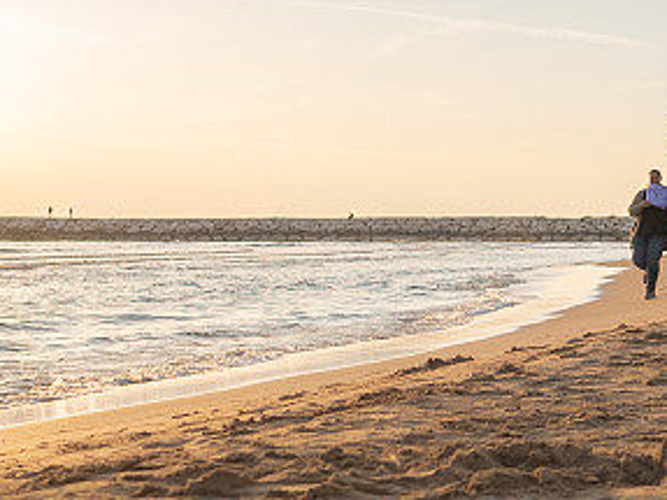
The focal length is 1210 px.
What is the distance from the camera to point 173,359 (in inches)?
502

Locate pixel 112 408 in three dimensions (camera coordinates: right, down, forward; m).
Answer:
(-1.60, 1.16, 9.43)

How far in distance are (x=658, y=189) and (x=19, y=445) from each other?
419 inches

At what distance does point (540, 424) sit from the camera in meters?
6.18

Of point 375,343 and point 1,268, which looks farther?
point 1,268

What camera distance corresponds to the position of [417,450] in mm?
5638

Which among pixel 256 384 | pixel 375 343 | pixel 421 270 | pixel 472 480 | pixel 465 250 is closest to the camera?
pixel 472 480

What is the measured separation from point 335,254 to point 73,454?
1825 inches

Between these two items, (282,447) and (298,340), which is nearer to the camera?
(282,447)

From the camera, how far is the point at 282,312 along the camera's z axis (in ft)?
60.3

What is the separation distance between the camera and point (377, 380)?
911 centimetres

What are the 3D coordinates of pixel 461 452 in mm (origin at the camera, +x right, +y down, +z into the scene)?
(578, 900, 5465)

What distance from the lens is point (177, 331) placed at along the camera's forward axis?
619 inches

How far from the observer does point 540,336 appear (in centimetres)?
1290

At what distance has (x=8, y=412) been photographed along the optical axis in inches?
372

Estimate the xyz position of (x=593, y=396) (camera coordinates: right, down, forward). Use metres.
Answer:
(1.54, 0.87, 7.13)

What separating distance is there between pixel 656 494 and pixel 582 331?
8023mm

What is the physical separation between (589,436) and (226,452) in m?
1.72

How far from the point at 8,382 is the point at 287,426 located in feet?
17.4

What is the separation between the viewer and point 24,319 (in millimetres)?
17711

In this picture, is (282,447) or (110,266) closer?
(282,447)

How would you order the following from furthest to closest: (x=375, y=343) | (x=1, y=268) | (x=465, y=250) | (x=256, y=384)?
(x=465, y=250)
(x=1, y=268)
(x=375, y=343)
(x=256, y=384)

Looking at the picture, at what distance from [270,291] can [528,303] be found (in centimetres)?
616
